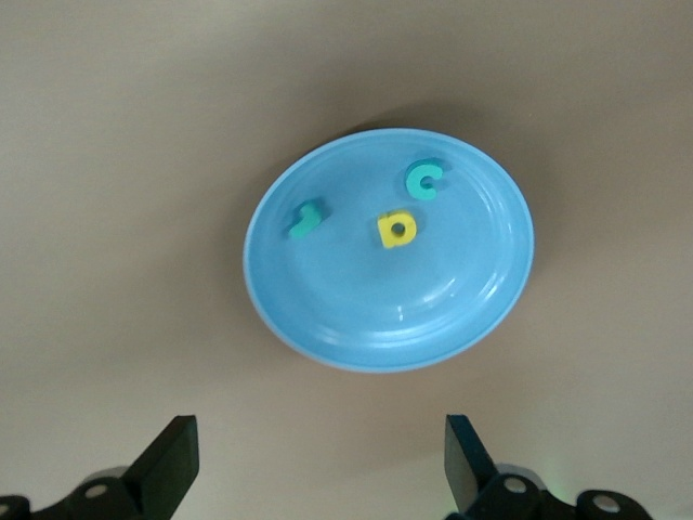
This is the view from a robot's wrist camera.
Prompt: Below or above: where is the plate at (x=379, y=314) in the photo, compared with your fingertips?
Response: Above

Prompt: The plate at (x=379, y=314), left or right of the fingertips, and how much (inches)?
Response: Right: 1.3in

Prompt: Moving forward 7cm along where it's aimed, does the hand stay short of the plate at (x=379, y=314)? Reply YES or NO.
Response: YES

